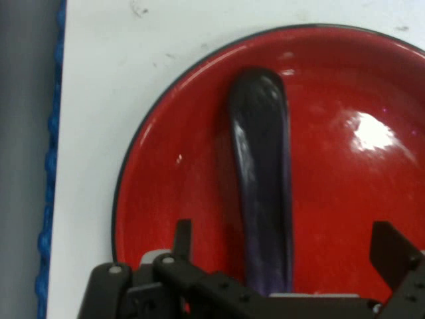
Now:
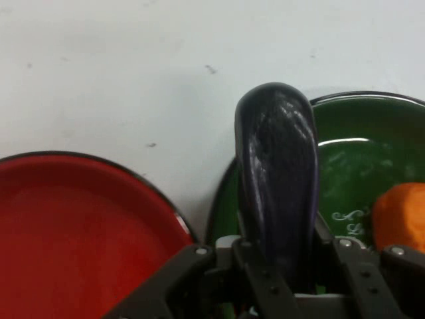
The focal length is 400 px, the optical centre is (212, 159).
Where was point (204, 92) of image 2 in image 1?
out of view
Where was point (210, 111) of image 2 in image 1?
out of view
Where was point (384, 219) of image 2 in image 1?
out of view
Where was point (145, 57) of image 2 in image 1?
out of view
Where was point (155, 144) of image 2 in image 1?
[405, 28]
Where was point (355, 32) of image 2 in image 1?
out of view
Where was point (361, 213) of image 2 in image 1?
out of view
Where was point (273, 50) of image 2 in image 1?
out of view
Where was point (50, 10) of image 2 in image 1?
out of view
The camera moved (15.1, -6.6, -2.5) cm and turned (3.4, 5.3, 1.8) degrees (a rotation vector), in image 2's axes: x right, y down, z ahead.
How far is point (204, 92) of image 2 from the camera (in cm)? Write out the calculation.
In image 1: out of view, so can't triangulate
Estimated depth ~ 33.2 cm
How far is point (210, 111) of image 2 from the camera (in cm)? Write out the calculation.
In image 1: out of view, so can't triangulate
Estimated depth ~ 32.9 cm
